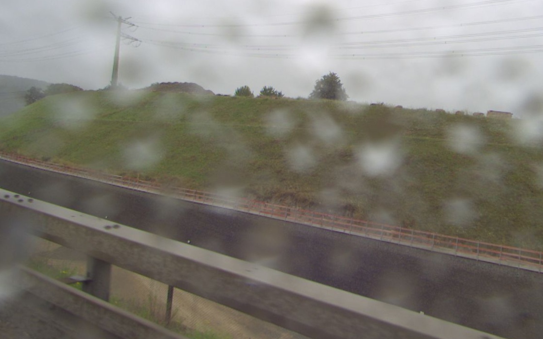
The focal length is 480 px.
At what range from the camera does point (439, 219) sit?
1715 inches

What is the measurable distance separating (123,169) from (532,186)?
200 ft

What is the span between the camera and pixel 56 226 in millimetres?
69238

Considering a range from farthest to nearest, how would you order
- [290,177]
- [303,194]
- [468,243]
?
[290,177] → [303,194] → [468,243]

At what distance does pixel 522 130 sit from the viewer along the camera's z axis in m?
54.9

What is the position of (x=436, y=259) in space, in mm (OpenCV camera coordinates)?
(13690, 7231, 38682)

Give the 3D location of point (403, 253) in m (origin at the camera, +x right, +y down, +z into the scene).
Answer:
(11.43, 6.93, 40.63)

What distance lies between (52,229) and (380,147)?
43.5m

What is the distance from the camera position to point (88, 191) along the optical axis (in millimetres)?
78321

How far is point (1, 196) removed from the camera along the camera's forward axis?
3431 millimetres

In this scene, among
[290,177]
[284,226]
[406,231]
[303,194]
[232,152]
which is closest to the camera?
[406,231]

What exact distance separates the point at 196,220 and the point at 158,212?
775 centimetres

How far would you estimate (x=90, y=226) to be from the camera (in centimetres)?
7335

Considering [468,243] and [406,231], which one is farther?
[406,231]

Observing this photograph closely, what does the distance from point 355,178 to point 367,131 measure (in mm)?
14449

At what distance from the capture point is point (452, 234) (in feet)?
135

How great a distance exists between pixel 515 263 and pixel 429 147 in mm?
22104

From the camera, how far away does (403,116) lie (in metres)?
67.1

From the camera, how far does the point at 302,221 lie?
4816 centimetres

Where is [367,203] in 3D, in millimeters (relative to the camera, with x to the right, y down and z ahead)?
(9978, 3440, 49096)

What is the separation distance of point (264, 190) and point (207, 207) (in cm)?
696

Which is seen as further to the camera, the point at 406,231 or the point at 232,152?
the point at 232,152

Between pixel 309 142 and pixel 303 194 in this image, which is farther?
pixel 309 142
